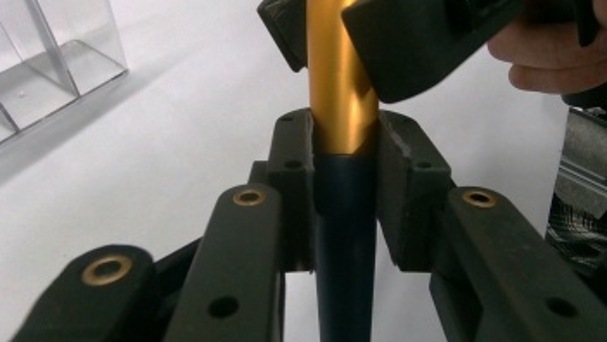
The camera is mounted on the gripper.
If I'm looking through this camera, how far away is the handle seen at (341, 221)? Roughly is fine.
~9 cm
From the camera, how far is the surface at (201, 149)? Roughly is fine.
~25 cm
Estimate depth: the surface at (244, 128). Roughly is fine.
~26 cm
How far is the surface at (198, 120) beyond the surface at (28, 194) as seen from the camera? Roughly is fine.
~5 cm
